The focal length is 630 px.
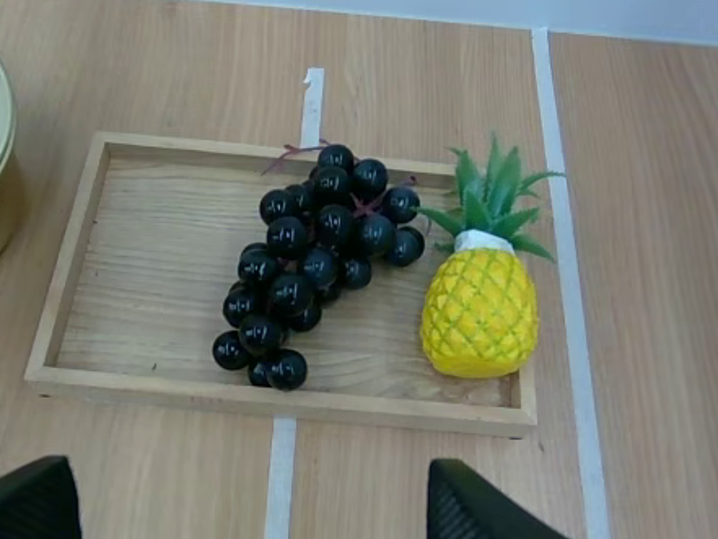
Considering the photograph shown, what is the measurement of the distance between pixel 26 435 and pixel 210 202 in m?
0.17

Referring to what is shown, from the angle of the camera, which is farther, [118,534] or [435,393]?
[435,393]

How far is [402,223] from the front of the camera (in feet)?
1.17

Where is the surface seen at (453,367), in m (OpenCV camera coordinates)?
(0.047, 0.049, 0.316)

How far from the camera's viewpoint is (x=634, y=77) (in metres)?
0.48

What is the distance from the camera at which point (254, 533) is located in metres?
0.30

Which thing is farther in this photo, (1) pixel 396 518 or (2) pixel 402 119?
(2) pixel 402 119

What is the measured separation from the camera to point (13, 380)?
0.33 meters

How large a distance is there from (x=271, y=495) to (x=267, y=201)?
0.15m

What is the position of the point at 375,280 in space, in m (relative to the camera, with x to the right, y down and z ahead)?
(0.009, 0.007, 0.367)

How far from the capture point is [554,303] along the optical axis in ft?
1.25

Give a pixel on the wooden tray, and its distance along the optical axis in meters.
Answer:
(269, 394), 0.313 meters

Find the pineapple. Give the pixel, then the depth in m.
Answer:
(479, 310), 0.301 m

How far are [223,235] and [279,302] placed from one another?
91 millimetres

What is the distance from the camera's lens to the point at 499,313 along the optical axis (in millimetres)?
300

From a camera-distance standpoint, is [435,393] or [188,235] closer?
[435,393]

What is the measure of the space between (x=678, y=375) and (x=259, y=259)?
249mm

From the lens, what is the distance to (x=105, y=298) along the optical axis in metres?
0.34

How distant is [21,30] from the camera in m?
0.44
